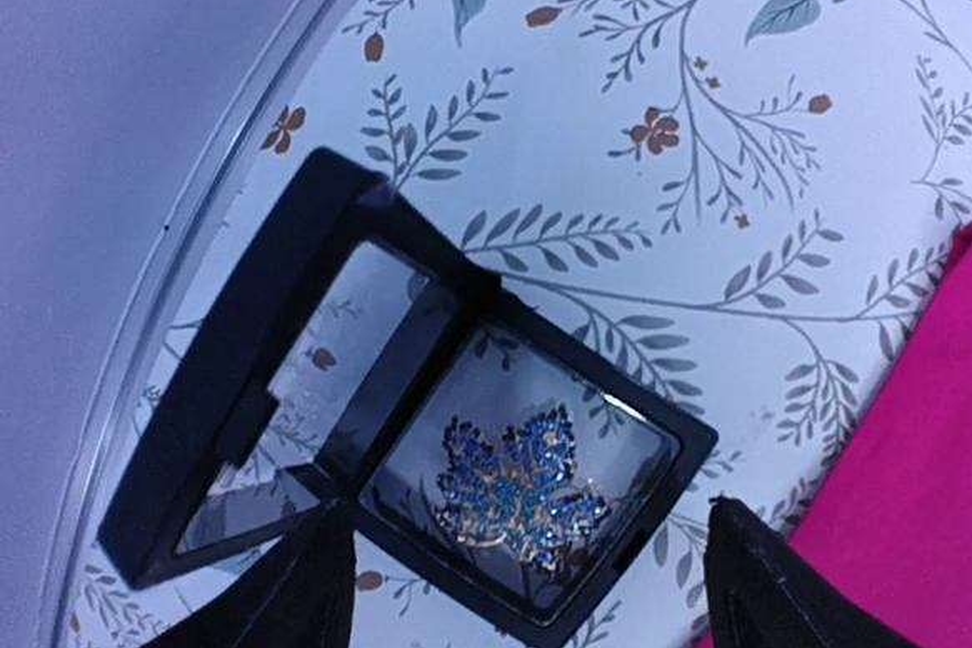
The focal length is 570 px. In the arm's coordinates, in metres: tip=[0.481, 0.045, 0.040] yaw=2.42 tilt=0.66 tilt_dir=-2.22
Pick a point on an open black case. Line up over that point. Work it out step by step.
Open black case: pixel (402, 402)
Going straight down, the gripper lands at: (539, 487)
Error right in the picture ≈ -0.033 m
Error up in the picture ≈ 0.021 m
Picture right, in the arm's axes = (cos(yaw), sin(yaw)) = (cos(2.42), sin(2.42)) = (-0.751, 0.661)
Picture up, in the arm's axes = (-sin(yaw), cos(yaw)) = (-0.661, -0.751)
Move = error right · picture right + error up · picture up = -0.033 · (-0.751, 0.661) + 0.021 · (-0.661, -0.751) = (0.011, -0.038) m
New position = tip + move = (0.481, 0.045) + (0.011, -0.038) = (0.492, 0.007) m
Length of the move = √(0.011² + (-0.038)²) = 0.040 m
Lined up before the move (within 0.02 m)? 0.040 ≥ 0.02, so no
